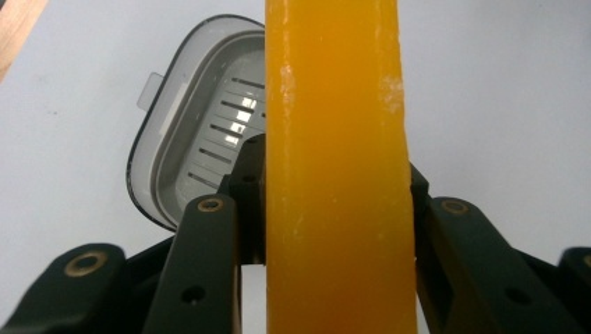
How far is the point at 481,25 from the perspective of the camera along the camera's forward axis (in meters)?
0.214

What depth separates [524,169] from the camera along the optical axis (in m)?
0.198

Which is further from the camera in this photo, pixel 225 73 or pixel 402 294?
pixel 225 73

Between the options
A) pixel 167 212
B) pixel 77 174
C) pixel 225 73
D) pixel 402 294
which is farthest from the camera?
pixel 77 174

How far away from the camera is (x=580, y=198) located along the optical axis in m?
0.193

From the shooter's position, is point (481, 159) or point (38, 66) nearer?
point (481, 159)

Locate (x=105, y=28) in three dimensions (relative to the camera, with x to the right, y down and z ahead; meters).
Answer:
(-0.152, -0.111, 0.240)

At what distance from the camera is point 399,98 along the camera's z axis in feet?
0.247

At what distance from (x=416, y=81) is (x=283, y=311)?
0.192 m

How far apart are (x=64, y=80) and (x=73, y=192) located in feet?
0.297

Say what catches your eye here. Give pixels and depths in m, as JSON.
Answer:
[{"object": "dish", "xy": [202, 132], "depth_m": 0.188}, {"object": "orange block", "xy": [335, 167], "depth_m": 0.072}]

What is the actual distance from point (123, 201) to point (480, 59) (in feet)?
0.895

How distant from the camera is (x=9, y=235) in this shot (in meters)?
0.219

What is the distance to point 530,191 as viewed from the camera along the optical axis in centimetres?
19.6

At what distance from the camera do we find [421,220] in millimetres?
80

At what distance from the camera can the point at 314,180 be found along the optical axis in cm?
7.2

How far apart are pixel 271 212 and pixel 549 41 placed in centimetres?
24.8

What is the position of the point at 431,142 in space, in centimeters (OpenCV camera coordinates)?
(9.2, -1.7, 20.5)
